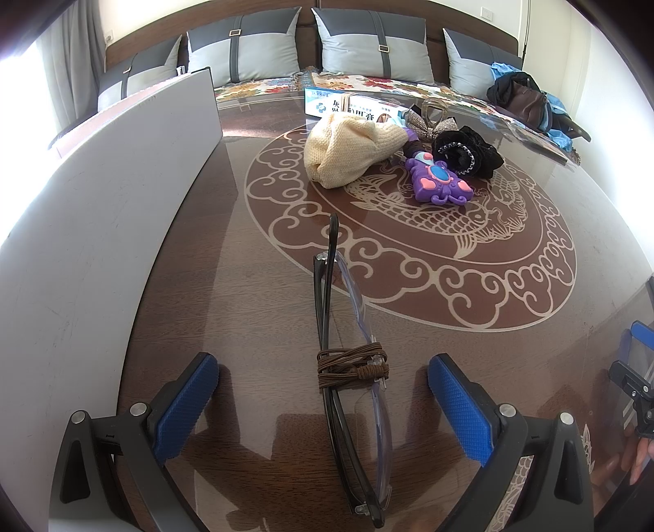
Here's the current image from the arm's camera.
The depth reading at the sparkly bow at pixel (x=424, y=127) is 240 millimetres.
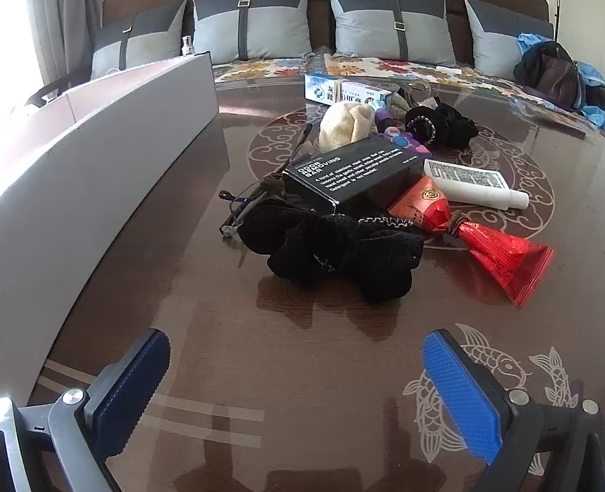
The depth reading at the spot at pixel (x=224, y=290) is 184 millimetres.
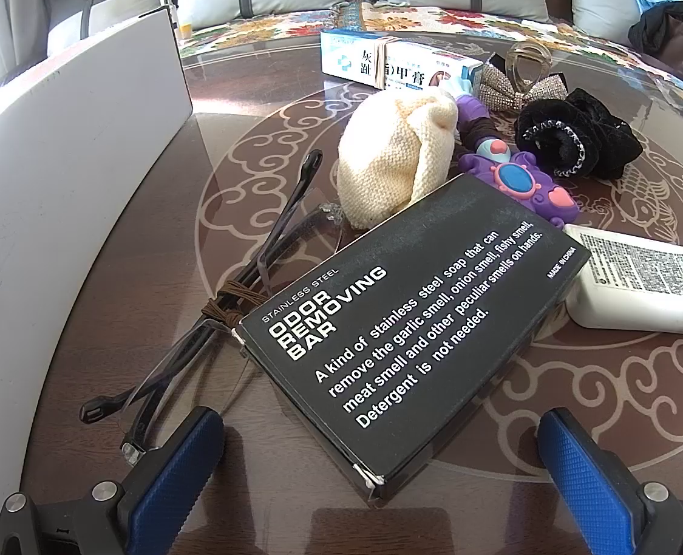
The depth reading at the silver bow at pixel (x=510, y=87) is 227 millimetres.
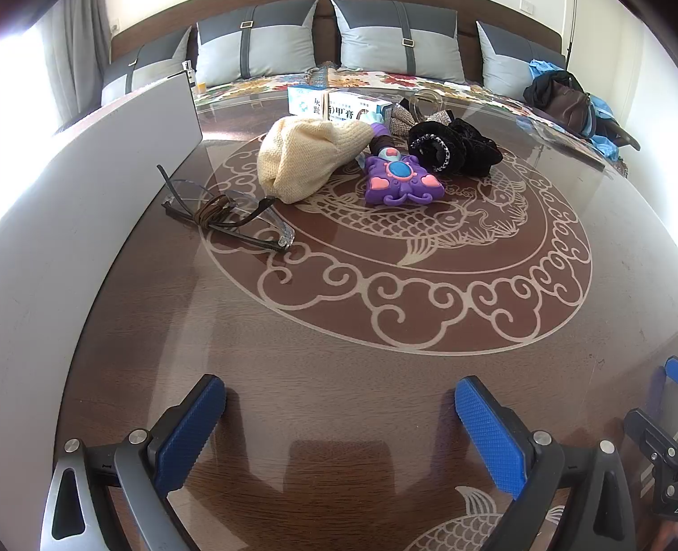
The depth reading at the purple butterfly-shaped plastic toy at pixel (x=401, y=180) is 179 millimetres.
